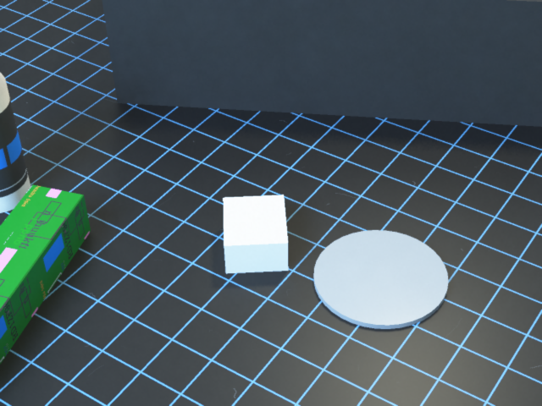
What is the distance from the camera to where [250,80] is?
832 millimetres

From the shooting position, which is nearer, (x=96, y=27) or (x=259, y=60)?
(x=259, y=60)

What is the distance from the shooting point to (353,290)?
0.676 m

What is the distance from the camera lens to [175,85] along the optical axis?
0.846 metres

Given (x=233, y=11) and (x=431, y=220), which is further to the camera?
(x=233, y=11)

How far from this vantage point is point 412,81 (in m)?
0.813

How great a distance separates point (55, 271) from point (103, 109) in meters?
0.216

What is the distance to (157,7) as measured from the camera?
79.6 centimetres

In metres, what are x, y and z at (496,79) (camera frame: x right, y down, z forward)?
(0.189, -0.104, 0.801)

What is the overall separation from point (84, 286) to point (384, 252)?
0.220 meters

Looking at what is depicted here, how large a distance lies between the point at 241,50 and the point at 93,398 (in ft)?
1.105

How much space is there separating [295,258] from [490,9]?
0.256 meters

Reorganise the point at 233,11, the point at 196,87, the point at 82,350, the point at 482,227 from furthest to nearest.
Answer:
the point at 196,87, the point at 233,11, the point at 482,227, the point at 82,350

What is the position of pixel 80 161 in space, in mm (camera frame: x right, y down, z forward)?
(-159, -34, 801)

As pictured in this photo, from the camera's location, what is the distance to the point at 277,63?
0.818 m

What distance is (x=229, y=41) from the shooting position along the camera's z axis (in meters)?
0.809

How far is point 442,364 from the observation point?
0.629m

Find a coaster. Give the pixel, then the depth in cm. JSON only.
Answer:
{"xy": [380, 279], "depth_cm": 68.4}
